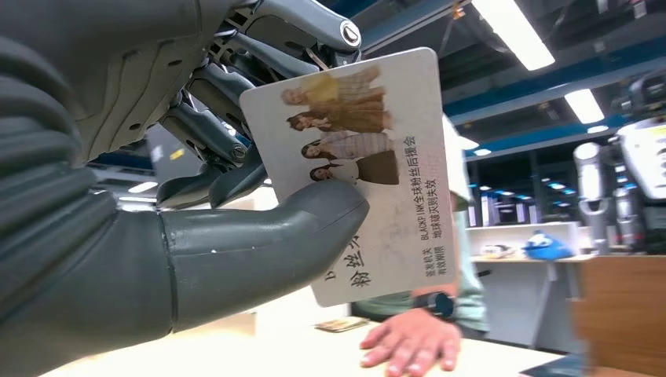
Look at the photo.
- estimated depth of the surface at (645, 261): 16.7 cm.
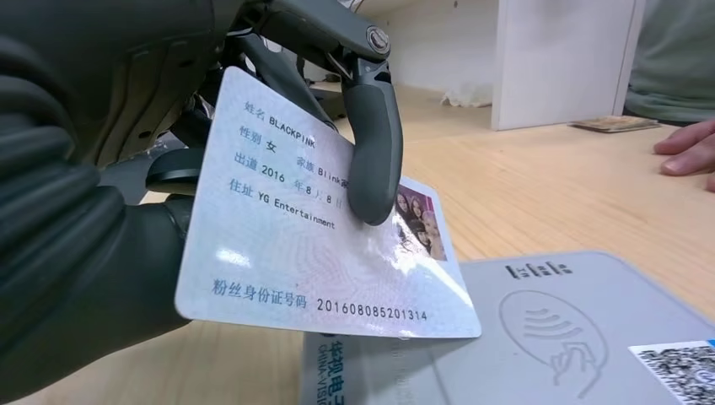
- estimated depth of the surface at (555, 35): 41.5 cm.
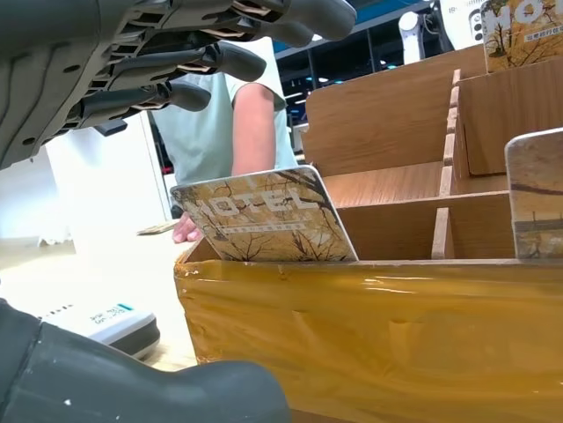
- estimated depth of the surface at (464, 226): 11.9 cm.
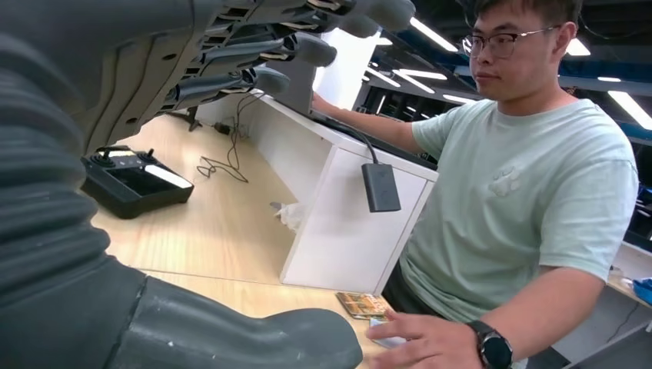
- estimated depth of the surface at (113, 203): 48.8 cm.
